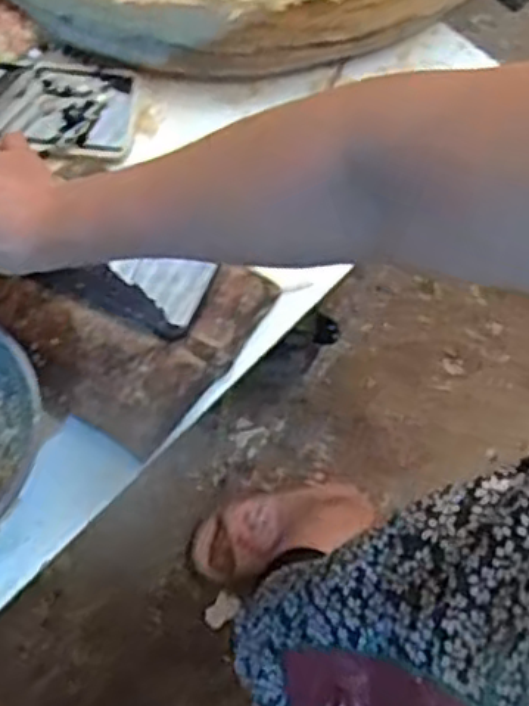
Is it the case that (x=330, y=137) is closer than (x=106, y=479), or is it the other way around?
(x=330, y=137)

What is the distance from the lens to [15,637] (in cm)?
124.4

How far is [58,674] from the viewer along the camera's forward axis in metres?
1.248

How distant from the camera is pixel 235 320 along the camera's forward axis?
66.7 centimetres

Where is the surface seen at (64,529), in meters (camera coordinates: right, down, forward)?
(-0.140, 0.121, 0.630)

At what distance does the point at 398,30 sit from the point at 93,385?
0.376 m

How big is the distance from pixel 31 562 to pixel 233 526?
660mm

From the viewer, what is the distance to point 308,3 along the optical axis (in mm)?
651

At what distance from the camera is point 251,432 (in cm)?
134.4

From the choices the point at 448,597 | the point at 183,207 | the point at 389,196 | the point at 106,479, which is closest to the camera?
the point at 389,196

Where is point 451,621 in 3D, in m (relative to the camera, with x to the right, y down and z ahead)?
(0.098, 0.141, 0.526)

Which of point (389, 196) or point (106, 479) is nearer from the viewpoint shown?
point (389, 196)

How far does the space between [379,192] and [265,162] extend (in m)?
0.055

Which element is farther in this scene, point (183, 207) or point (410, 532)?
point (410, 532)

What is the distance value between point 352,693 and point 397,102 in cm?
42.6

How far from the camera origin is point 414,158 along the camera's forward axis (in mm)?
375

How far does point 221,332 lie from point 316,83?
0.230 metres

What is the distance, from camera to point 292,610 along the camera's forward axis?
73.9cm

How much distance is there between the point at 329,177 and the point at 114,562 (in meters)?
0.979

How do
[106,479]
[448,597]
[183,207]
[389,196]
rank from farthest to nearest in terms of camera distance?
1. [106,479]
2. [448,597]
3. [183,207]
4. [389,196]

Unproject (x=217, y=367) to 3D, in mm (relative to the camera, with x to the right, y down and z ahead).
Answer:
(-35, 9, 654)

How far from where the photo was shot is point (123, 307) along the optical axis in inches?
26.10

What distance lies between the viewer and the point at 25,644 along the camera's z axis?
124.6 cm
